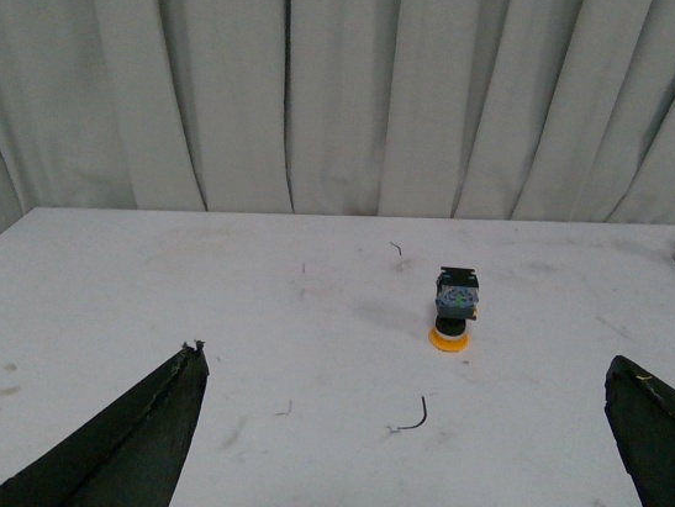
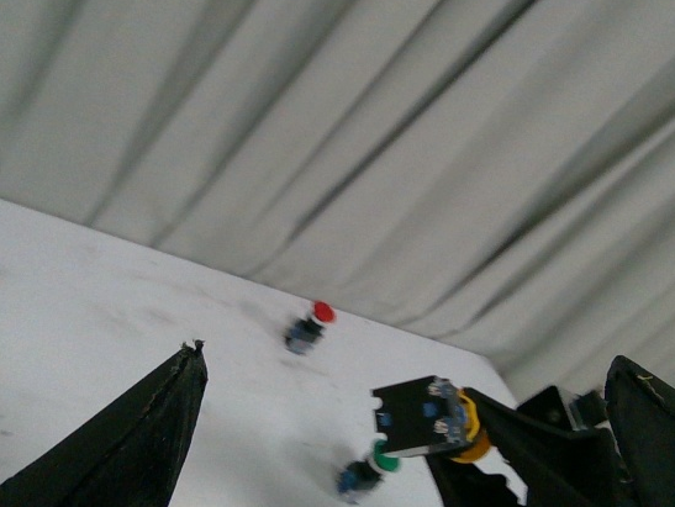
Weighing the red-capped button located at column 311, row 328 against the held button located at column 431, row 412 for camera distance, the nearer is the held button.
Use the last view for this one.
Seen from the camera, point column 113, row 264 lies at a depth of 23.5 inches.
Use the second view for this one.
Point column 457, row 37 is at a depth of 21.8 inches.
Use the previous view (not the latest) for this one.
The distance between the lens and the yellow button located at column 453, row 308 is 17.6 inches.
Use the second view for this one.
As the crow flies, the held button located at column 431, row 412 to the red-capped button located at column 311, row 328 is 17.6 inches.
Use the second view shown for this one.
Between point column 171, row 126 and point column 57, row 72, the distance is 4.5 inches.
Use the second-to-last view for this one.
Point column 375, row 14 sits 21.2 inches from the camera.
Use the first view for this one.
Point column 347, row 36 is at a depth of 21.7 inches.
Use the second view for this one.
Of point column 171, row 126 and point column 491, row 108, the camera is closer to point column 171, row 126.
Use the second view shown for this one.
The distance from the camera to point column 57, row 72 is 18.4 inches.
